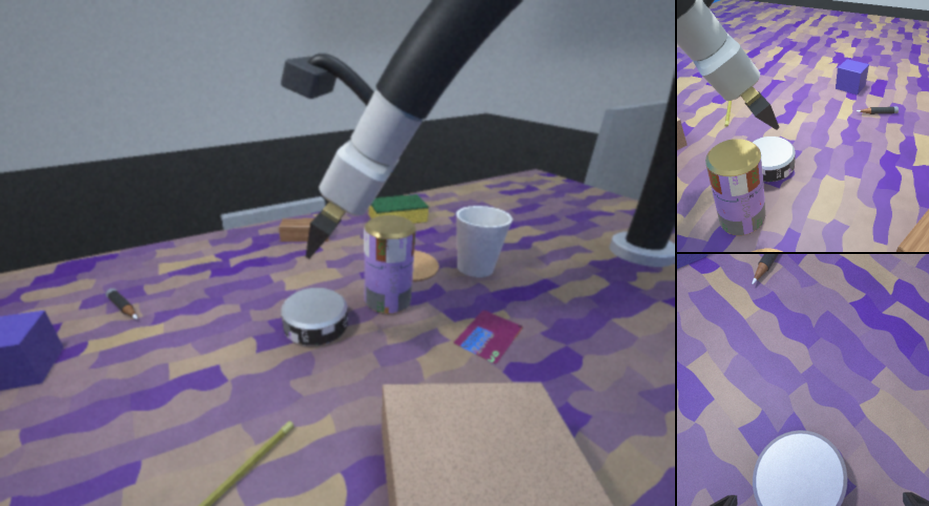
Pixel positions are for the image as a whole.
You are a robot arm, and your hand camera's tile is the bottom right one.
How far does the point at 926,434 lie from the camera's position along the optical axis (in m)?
0.279

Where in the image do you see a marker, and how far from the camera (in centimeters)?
[764,265], 35.4 centimeters

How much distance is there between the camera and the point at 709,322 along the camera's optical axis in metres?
0.339

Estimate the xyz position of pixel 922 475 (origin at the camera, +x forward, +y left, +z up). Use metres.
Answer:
(0.265, -0.121, -0.097)

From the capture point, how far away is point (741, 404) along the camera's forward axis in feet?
0.980

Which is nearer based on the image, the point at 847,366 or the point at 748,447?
the point at 748,447

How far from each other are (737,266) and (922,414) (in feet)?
1.007

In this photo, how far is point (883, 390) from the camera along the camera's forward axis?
0.299 m

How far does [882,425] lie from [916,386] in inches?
2.46

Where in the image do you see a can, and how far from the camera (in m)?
(800,472), 0.237 m

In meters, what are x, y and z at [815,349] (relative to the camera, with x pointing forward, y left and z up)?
(0.321, -0.015, 0.037)

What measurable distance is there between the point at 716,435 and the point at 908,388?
0.717ft

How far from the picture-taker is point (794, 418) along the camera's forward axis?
0.291 meters

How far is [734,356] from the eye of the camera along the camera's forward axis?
321mm

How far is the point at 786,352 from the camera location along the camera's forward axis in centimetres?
32.1

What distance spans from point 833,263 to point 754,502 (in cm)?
31.4

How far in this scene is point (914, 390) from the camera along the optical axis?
29.8 cm
